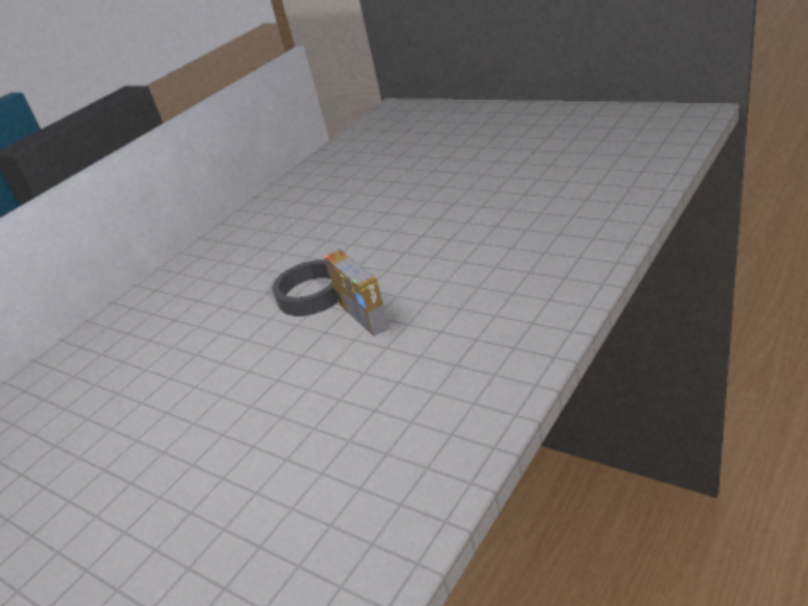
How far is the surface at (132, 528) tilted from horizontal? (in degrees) around 0 deg
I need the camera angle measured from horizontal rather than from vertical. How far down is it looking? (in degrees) around 34 deg
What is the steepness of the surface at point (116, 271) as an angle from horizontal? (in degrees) around 90 deg
